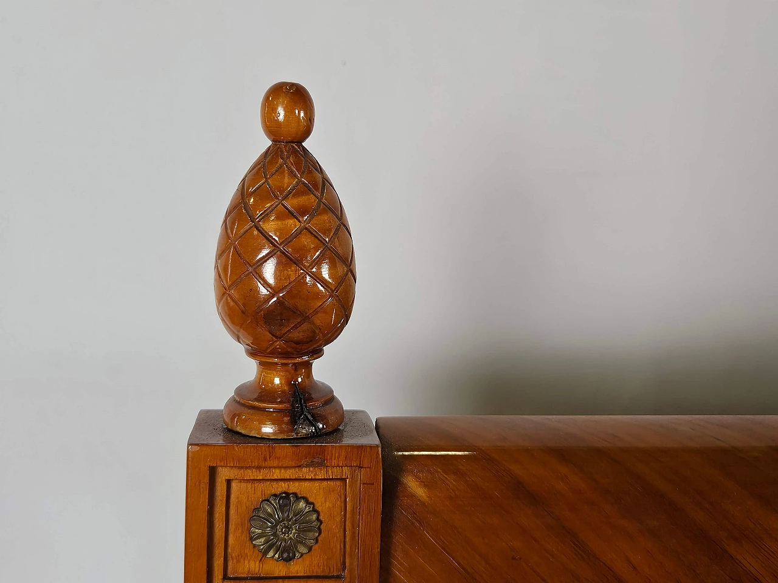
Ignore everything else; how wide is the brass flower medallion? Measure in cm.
3.0

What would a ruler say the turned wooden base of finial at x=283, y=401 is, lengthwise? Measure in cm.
5.0

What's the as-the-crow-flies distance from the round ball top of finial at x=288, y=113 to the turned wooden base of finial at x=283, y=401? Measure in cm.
12.4

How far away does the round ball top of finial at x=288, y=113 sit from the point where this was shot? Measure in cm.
44.5

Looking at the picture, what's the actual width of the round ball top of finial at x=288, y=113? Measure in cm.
2.2

